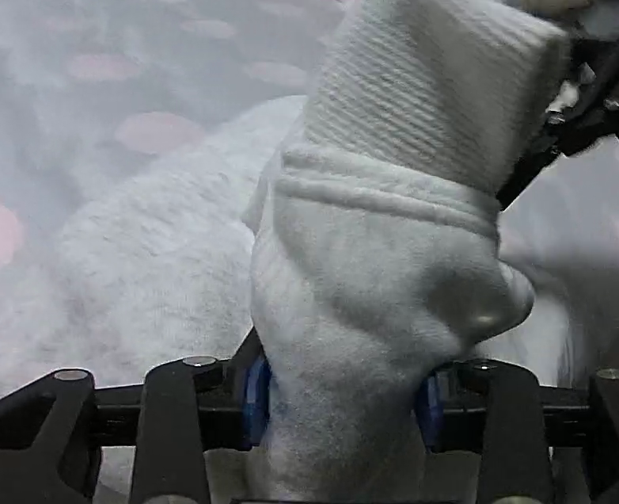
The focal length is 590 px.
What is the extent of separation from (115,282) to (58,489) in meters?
0.210

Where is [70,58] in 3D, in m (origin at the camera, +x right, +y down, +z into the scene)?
(-0.249, -0.192, 0.542)

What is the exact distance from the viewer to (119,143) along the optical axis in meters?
0.433

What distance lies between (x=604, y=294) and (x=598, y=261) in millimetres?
38

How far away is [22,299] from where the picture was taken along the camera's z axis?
0.243m

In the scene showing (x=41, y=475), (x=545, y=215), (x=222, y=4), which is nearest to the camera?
(x=41, y=475)

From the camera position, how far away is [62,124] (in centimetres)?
44.1

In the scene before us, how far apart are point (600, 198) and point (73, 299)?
0.477m

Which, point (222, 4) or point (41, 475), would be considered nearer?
point (41, 475)

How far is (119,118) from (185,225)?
212 millimetres

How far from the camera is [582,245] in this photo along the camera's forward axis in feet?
1.455

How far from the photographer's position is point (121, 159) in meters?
0.419

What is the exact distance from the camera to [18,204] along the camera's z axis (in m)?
0.352

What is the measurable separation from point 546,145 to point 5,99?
44.1cm

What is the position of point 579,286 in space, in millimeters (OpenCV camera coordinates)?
(199, 29, 401)

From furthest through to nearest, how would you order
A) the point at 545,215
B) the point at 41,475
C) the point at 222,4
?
the point at 222,4, the point at 545,215, the point at 41,475

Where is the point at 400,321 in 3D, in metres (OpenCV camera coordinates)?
(0.018, 0.014, 0.116)

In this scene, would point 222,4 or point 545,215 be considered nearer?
point 545,215

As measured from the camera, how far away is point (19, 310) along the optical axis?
23.7 cm

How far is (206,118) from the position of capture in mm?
492

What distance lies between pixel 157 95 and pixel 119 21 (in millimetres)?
219

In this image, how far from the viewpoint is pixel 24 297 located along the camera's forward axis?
0.803 feet
